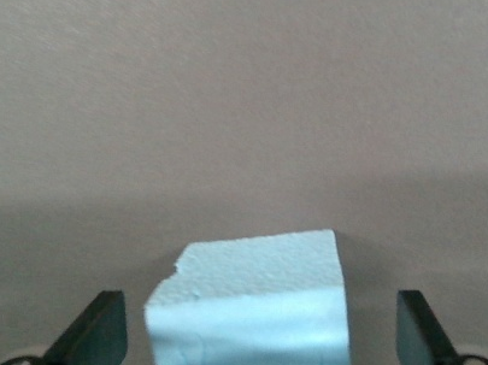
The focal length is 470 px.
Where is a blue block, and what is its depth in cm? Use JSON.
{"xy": [252, 335], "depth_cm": 13.0}
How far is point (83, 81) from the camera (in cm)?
18.6
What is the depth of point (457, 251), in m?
0.190
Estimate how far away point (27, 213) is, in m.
0.191
